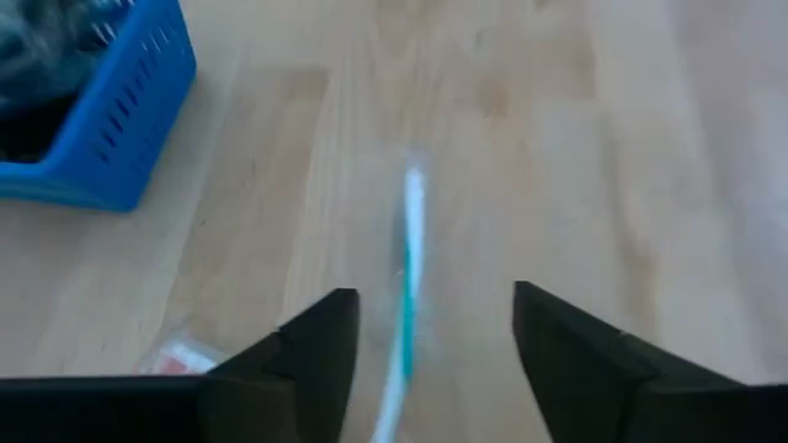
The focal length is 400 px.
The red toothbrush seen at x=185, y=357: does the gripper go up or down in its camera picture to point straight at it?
down
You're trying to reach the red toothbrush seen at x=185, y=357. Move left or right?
left
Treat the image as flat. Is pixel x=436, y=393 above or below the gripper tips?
Below
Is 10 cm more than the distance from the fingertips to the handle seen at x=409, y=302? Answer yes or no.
Yes
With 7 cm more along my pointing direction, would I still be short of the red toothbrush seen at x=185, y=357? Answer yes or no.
No
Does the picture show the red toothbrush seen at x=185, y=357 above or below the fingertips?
Below
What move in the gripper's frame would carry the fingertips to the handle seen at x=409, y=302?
0.5 cm to the left, then 2.9 cm down, then 4.6 cm forward
